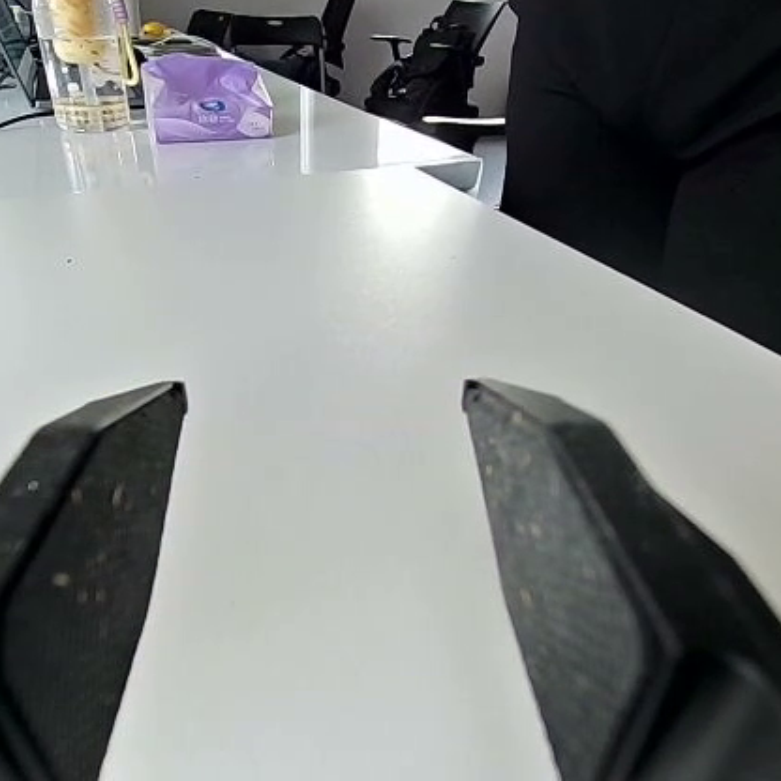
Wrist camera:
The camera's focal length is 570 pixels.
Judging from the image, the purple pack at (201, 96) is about 11.9cm long.
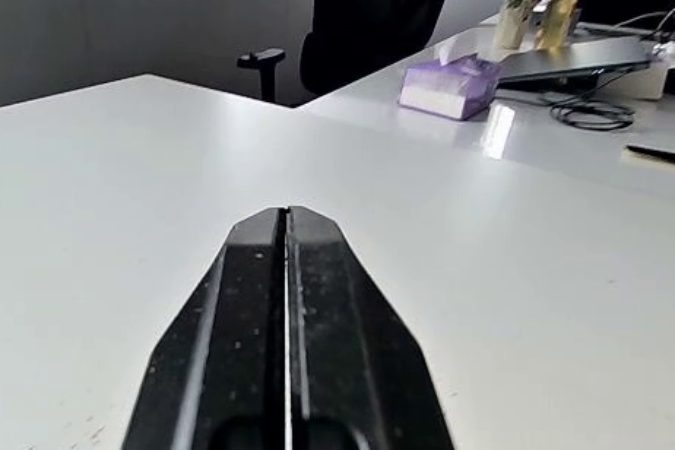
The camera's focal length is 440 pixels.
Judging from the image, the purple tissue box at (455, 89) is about 12.4cm long.
